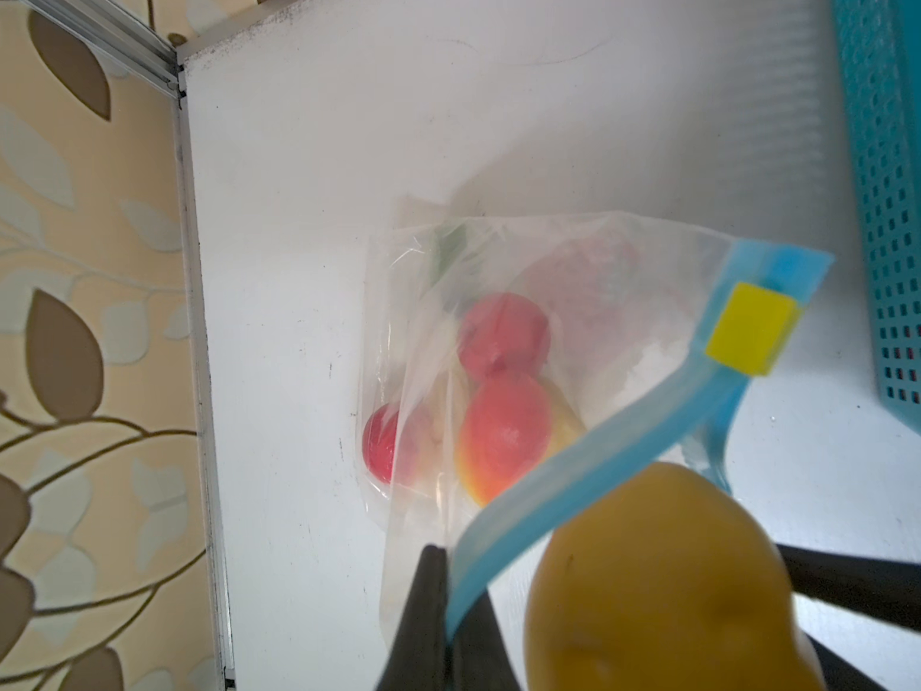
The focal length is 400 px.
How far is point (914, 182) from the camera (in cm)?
16.5
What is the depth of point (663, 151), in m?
0.285
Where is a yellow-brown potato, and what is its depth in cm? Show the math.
Location: (661, 605)
Edge pixels: (534, 580), (788, 580)
Span in the image = 788 − 534 = 254 px
Real span ≈ 5.4 cm
Depth = focal length × real span ÷ span in the image = 400 × 5.4 ÷ 254 = 8.5 cm
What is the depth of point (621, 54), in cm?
29.6
